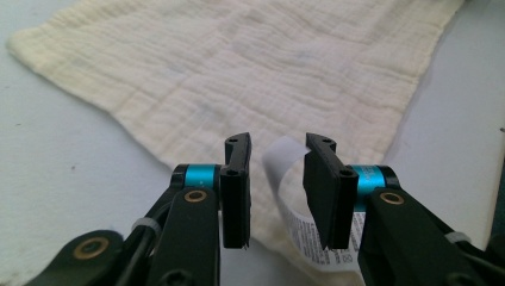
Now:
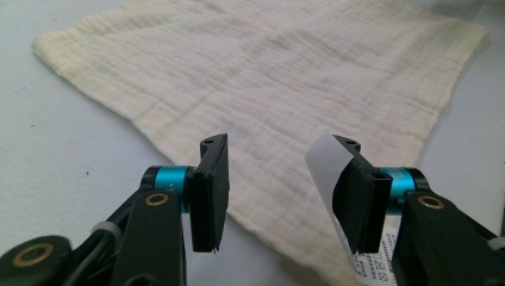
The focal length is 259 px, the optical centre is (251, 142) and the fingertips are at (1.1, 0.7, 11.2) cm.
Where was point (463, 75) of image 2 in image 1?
[444, 38]
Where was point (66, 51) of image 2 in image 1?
[41, 47]
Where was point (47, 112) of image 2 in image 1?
[27, 111]
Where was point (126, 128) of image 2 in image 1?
[105, 120]
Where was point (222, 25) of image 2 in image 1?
[197, 5]
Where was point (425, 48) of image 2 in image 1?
[403, 13]
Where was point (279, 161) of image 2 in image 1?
[255, 142]
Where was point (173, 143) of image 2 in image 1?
[149, 132]
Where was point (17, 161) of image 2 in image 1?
[3, 160]
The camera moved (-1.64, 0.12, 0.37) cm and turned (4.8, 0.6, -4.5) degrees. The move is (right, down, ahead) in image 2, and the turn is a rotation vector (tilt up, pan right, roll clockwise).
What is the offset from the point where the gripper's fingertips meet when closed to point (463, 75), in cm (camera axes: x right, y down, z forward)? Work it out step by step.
In image 1: (444, 38)
Lens distortion: small
With the camera's turn undone = (444, 38) rotated by (-4.8, -0.6, 4.5) degrees = (441, 78)
Disparity in x = 441 - 463 = -22 px
Pixels from centre = 441 - 251 = 190 px
Depth = (focal length * move right - pixels from centre * move ahead) / disparity = (259 * (-1.64) - 190 * 0.37) / (-22) = (-424.76 - 70.3) / (-22) = -495.06 / (-22) = 22.5 cm
Right of the camera: about 18.7 cm
Down from the camera: about -5.9 cm
Offset = (right, down, depth) - fingertips = (18.7, -5.9, 22.5) - (1.1, 0.7, 11.2) = (17.6, -6.6, 11.3) cm
Is that point where the fingertips would close? no
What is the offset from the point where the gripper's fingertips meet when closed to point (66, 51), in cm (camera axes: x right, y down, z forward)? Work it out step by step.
In image 1: (41, 47)
Lens distortion: small
With the camera's turn undone = (41, 47) rotated by (-4.8, -0.6, 4.5) degrees = (50, 54)
Disparity in x = 50 - 66 = -16 px
Pixels from centre = 50 - 251 = -201 px
Depth = (focal length * move right - pixels from centre * move ahead) / disparity = (259 * (-1.64) - (-201) * 0.37) / (-16) = (-424.76 - (-74.37)) / (-16) = -350.39 / (-16) = 21.9 cm
Right of the camera: about -15.8 cm
Down from the camera: about -7.8 cm
Offset = (right, down, depth) - fingertips = (-15.8, -7.8, 21.9) - (1.1, 0.7, 11.2) = (-16.9, -8.5, 10.7) cm
Is that point where the fingertips would close? no
